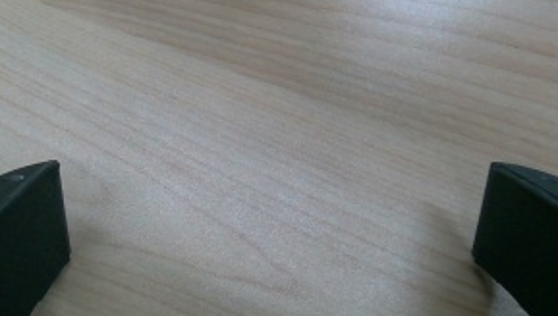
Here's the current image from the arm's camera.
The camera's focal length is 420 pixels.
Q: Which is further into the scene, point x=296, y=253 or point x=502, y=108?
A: point x=502, y=108
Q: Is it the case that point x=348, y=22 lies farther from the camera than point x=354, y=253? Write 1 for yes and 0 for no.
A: 1
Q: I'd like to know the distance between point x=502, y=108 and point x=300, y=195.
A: 6.4cm
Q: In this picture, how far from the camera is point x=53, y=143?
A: 10.3cm
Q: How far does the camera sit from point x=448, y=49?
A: 13.0cm
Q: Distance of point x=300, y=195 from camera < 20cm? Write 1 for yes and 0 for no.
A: 1
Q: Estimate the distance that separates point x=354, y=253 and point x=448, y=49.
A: 7.1cm
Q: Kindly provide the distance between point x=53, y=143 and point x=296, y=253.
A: 6.7cm
